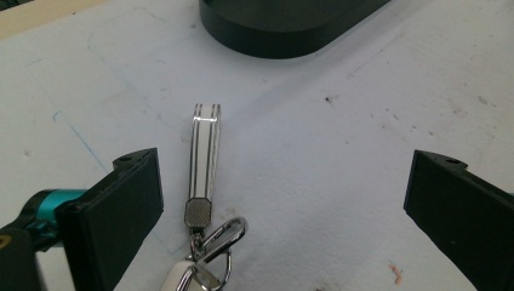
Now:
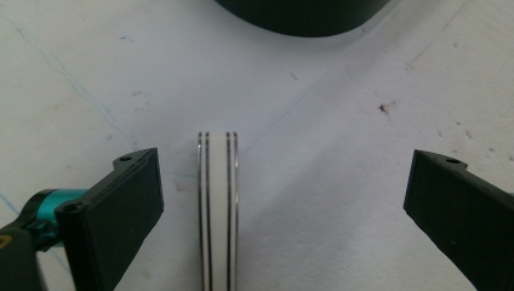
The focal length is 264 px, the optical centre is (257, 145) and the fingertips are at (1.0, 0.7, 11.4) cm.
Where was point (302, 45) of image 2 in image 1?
[271, 64]
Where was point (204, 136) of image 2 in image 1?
[198, 107]
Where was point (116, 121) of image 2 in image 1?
[150, 103]
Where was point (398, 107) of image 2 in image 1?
[339, 99]
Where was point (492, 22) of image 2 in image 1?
[418, 49]
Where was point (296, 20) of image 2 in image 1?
[264, 47]
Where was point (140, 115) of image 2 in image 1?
[164, 100]
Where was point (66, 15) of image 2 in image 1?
[128, 50]
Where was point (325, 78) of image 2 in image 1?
[286, 81]
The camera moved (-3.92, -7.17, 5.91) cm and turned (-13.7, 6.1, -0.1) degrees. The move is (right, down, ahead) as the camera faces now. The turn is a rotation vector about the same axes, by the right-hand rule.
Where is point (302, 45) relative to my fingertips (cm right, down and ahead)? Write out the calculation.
In image 1: (271, 64)
Lens distortion: small
With the camera's turn undone = (271, 64) rotated by (13.7, -6.1, 0.1) degrees = (243, -12)
Shift in x = 243 - 302 = -59 px
Pixels from centre = 243 - 257 = -14 px
Depth = (focal length × move right - pixels from centre × move ahead) / shift = (264 × (-3.92) - (-14) × 5.91) / (-59) = (-1034.88 - (-82.74)) / (-59) = -952.14 / (-59) = 16.1 cm
Right of the camera = (x - centre x) × depth / focal length = (302 - 257) × 16.1 / 264 = 2.7 cm
Down from the camera = (y - centre y) × depth / focal length = (45 - 145) × 16.1 / 264 = -6.1 cm
From the fingertips = (right, down, depth) - fingertips = (2.7, -6.1, 16.1) - (1.0, 0.7, 11.4) = (1.7, -6.8, 4.7) cm
If I closed now, would that point be between the fingertips? no
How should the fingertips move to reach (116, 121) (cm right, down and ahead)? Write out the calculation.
In image 1: (150, 103)
Lens distortion: small
With the camera's turn undone = (150, 103) rotated by (13.7, -6.1, 0.1) degrees = (106, 30)
Shift in y = 30 - 121 = -91 px
Pixels from centre = 30 - 145 = -115 px
Depth = (focal length × move down - pixels from centre × move ahead) / shift = (264 × (-7.17) - (-115) × 5.91) / (-91) = (-1892.88 - (-679.65)) / (-91) = -1213.23 / (-91) = 13.3 cm
Right of the camera = (x - centre x) × depth / focal length = (116 - 257) × 13.3 / 264 = -7.1 cm
Down from the camera = (y - centre y) × depth / focal length = (121 - 145) × 13.3 / 264 = -1.2 cm
From the fingertips = (right, down, depth) - fingertips = (-7.1, -1.2, 13.3) - (1.0, 0.7, 11.4) = (-8.1, -1.9, 1.9) cm
If I closed now, would that point be between the fingertips? no
